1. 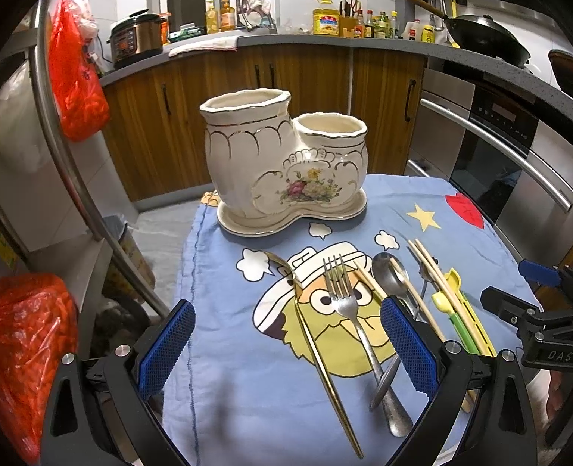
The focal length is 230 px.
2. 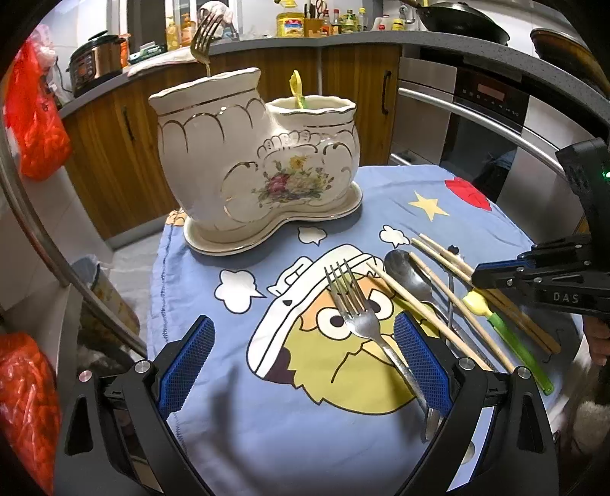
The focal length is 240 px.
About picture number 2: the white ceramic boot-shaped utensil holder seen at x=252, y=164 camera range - 14.9cm
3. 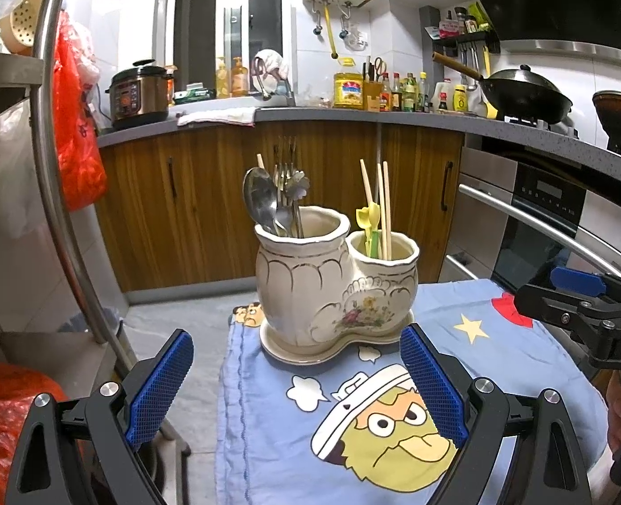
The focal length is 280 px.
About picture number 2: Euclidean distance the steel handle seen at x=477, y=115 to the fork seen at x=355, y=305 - 48.1cm
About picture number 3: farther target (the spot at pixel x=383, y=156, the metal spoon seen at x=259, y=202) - the spot at pixel x=383, y=156
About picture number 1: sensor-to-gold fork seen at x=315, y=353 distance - 16.9cm
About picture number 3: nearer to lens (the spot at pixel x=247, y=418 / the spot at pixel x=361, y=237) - the spot at pixel x=247, y=418
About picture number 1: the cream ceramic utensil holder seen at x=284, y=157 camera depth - 19.8cm
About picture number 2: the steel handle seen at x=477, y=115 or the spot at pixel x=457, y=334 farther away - the steel handle seen at x=477, y=115
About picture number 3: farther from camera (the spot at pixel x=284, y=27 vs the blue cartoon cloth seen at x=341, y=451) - the spot at pixel x=284, y=27
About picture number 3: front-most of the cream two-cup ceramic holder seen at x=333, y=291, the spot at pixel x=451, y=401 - the spot at pixel x=451, y=401
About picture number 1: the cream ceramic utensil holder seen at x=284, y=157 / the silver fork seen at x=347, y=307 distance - 14.9cm
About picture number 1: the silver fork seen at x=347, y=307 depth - 20.1cm
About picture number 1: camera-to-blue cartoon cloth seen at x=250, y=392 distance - 14.6cm
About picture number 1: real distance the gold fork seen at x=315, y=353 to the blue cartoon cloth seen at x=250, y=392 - 6.2cm
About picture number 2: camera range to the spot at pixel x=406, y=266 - 18.5cm
